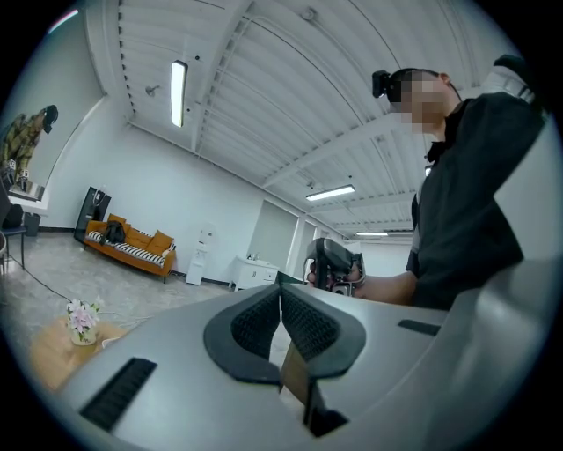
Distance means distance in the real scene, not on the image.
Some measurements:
Could you work out the distance between point (205,121) and point (379,223)? 574 centimeters
What is the distance between the camera and point (379,223)? 410 centimeters
Please report the distance between the lens and point (381,200). 275 centimeters
Which of point (290,142) or point (296,249) is the shorter distance from the camera? Point (290,142)
